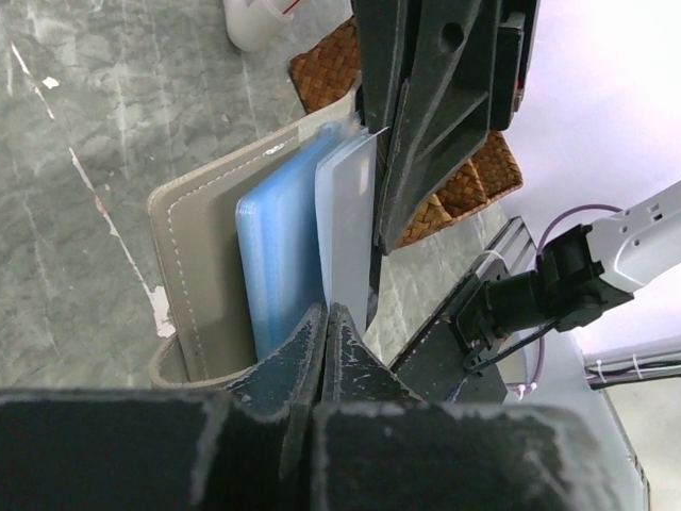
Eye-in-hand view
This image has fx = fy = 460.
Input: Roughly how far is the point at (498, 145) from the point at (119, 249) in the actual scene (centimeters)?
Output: Somewhere around 47.1 centimetres.
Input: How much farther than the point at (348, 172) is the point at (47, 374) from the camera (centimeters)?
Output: The gap is 6.0 centimetres.
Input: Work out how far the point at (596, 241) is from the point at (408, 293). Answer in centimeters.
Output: 18.8 centimetres or so.
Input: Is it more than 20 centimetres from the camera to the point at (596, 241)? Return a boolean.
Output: true
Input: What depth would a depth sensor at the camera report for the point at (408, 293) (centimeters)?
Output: About 43.0 centimetres.
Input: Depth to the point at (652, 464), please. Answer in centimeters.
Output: Looks like 86.3 centimetres.
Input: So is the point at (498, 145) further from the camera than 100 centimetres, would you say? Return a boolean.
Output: false
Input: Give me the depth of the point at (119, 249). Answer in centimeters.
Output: Estimated at 23.9 centimetres.
